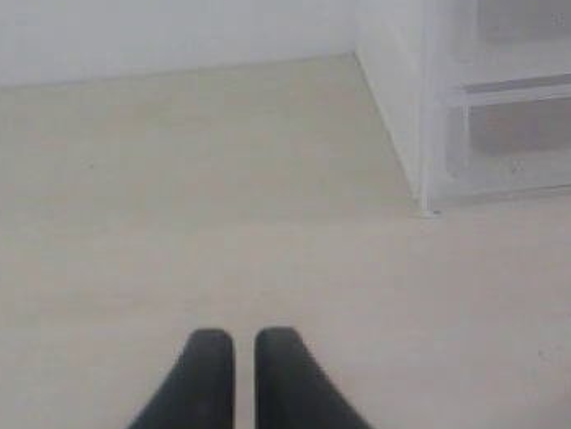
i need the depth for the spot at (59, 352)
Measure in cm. 39.8 cm
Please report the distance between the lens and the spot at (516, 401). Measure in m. 0.356 m
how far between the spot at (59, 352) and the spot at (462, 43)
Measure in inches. 10.3 in
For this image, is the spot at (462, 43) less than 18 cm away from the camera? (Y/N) N
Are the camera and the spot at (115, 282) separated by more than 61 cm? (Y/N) N
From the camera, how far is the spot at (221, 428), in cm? 9.0 cm
